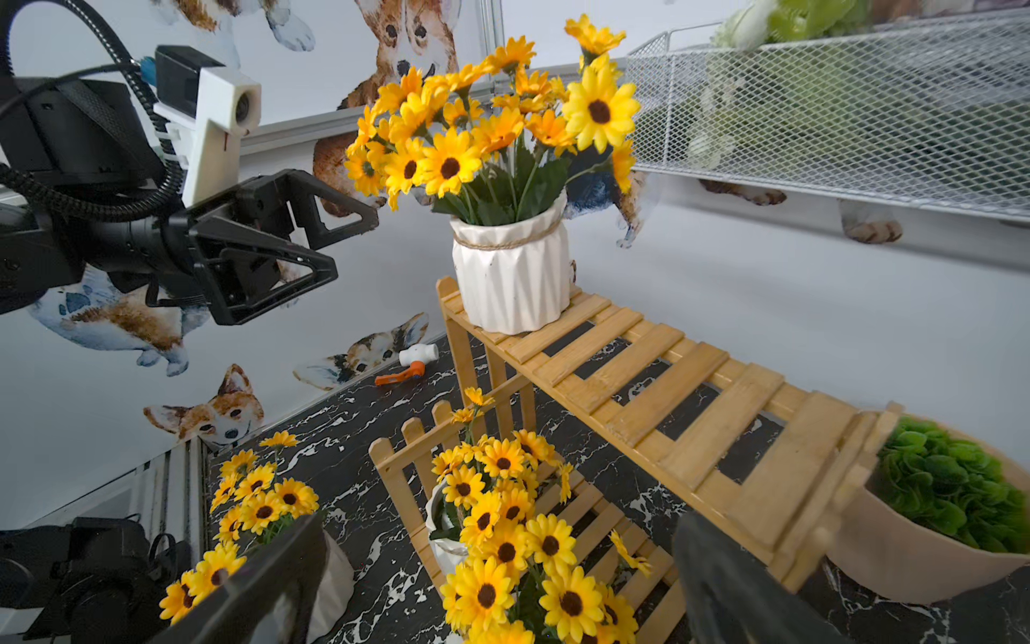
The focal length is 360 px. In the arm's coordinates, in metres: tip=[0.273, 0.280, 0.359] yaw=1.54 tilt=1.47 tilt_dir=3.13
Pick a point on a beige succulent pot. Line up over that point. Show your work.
Beige succulent pot: at (906, 562)
Going straight down, the gripper lands: below the image
Gap right in the image ≈ 0.316 m
Gap up in the image ≈ 0.111 m
Image right, in the arm's axes = (cos(yaw), sin(yaw)) = (cos(1.54), sin(1.54)) = (0.031, 1.000)
Image up, in the arm's axes = (-sin(yaw), cos(yaw)) = (-1.000, 0.031)
Move = gap right · image right + gap up · image up = 0.316 · (0.031, 1.000) + 0.111 · (-1.000, 0.031) = (-0.101, 0.319) m
Goal = tip + move = (0.273, 0.280) + (-0.101, 0.319) = (0.172, 0.599) m
Distance to move = √((-0.101)² + 0.319²) = 0.335 m
Lined up to begin with (within 0.02 m)? 0.335 ≥ 0.02, so no
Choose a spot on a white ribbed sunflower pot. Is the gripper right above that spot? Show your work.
White ribbed sunflower pot: at (509, 260)
Going straight down, the gripper lands: below the image
Gap right in the image ≈ 0.002 m
Gap up in the image ≈ 0.179 m
Image right, in the arm's axes = (cos(yaw), sin(yaw)) = (cos(1.54), sin(1.54)) = (0.031, 1.000)
Image up, in the arm's axes = (-sin(yaw), cos(yaw)) = (-1.000, 0.031)
Move = gap right · image right + gap up · image up = 0.002 · (0.031, 1.000) + 0.179 · (-1.000, 0.031) = (-0.179, 0.008) m
Goal = tip + move = (0.273, 0.280) + (-0.179, 0.008) = (0.094, 0.288) m
Distance to move = √((-0.179)² + 0.008²) = 0.179 m
Lined up (within 0.02 m)? 0.179 ≥ 0.02, so no
